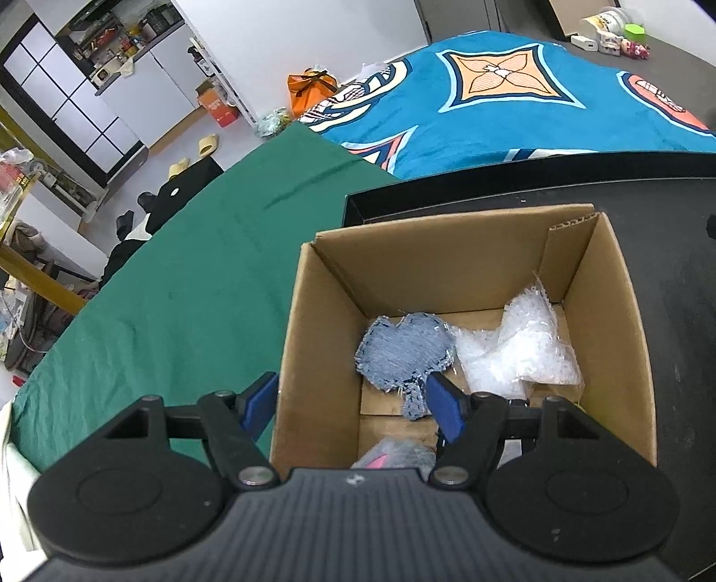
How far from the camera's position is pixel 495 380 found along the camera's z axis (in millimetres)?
149

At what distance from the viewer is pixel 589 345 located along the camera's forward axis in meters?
0.13

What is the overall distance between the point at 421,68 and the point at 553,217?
0.39 metres

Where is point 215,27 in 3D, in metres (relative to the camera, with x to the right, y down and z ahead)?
(-0.491, -0.961, 0.813)

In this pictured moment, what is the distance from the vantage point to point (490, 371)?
6.00 inches

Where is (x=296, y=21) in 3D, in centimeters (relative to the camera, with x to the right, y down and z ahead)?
(-21.4, -103.2, 91.3)

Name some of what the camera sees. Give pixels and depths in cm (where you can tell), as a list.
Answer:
- open cardboard box (313, 323): 15.3 cm
- black tray (671, 269)

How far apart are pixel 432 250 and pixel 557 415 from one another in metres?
0.10

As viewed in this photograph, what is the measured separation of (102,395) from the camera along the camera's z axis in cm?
33.7

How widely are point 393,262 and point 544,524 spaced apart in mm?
138

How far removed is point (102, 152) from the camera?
200.6 cm

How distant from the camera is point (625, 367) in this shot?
0.09 m

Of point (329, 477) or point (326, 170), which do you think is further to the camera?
point (326, 170)

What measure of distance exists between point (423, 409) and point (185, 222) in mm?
405

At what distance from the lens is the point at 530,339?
0.473ft

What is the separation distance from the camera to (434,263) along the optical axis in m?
0.16

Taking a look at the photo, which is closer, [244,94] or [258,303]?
[258,303]

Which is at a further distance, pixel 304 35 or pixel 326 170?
pixel 304 35
